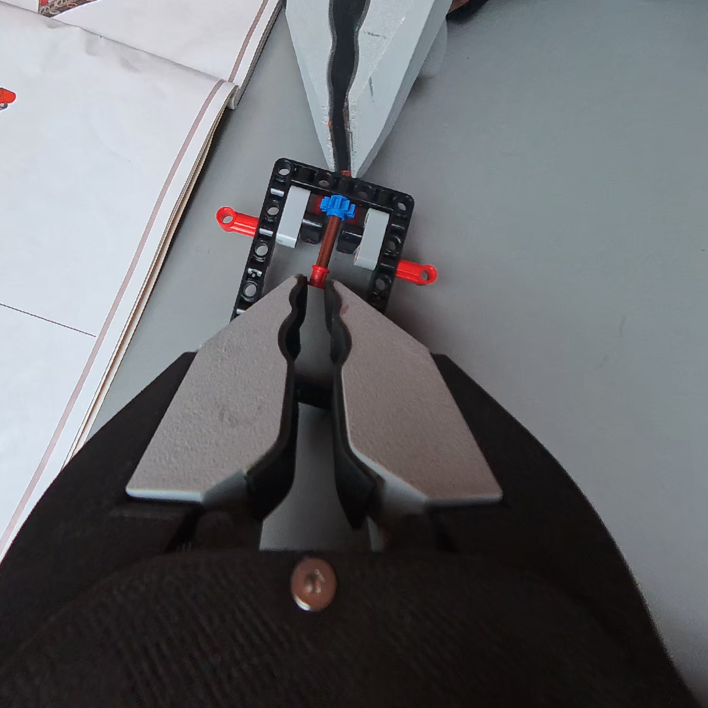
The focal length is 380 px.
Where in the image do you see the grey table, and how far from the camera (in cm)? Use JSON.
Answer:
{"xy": [551, 207], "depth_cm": 19.1}

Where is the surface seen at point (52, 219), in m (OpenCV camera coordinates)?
(-0.121, -0.055, 0.137)

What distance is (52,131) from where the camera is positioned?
0.457 ft

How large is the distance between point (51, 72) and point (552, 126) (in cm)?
24.1

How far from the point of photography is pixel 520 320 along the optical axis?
0.178m

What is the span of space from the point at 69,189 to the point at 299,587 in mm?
170

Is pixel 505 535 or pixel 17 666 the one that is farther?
pixel 505 535

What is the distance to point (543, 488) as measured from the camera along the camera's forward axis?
7.2cm

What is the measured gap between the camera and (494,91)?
0.643 ft

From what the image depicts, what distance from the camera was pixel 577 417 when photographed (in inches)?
6.95

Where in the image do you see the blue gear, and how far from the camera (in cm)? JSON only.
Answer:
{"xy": [337, 206], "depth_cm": 13.7}

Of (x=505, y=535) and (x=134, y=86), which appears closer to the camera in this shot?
(x=505, y=535)

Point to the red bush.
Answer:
(318, 272)

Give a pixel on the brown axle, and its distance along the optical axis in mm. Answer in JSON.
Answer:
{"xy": [328, 241], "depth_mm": 142}

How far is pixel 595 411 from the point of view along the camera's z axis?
17.9 cm

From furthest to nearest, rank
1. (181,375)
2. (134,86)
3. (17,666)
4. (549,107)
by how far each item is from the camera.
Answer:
1. (549,107)
2. (134,86)
3. (181,375)
4. (17,666)

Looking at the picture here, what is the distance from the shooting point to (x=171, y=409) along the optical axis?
7.8 centimetres

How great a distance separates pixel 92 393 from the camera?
0.440 ft

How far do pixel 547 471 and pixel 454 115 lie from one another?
18.3 cm

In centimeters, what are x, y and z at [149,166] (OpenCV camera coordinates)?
(-8.5, -7.8, 14.3)

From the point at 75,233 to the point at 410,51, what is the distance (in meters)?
0.141
